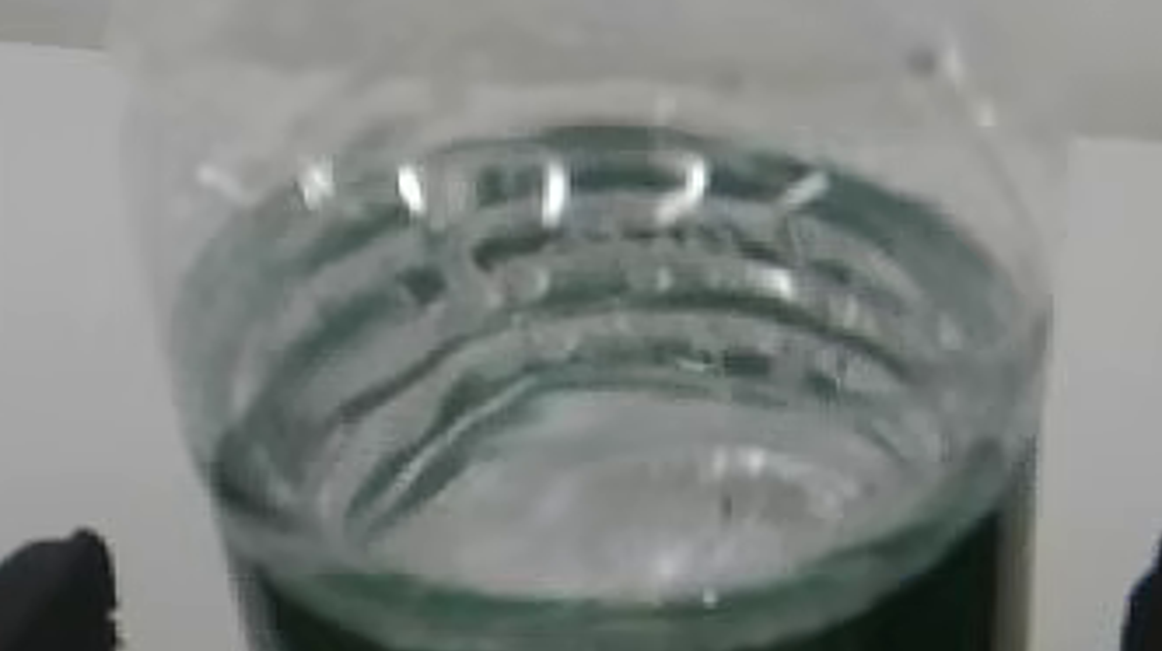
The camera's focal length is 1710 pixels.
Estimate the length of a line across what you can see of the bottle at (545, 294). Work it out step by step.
Real size ≈ 13.9 cm
Edges: (162, 294), (1048, 294)
Size in pixels = 1048 − 162 = 886 px
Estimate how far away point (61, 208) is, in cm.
29.5
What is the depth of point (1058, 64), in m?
0.327
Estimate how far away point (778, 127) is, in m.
0.311
